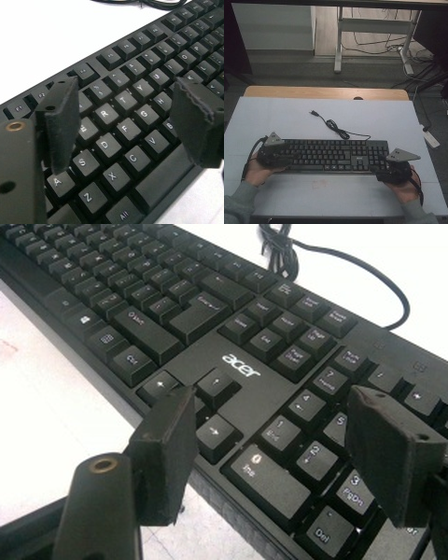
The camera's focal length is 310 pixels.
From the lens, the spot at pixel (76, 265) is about 0.230m away.
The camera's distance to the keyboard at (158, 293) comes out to 0.194m.
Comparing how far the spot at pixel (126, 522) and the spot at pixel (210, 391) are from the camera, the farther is the spot at pixel (210, 391).
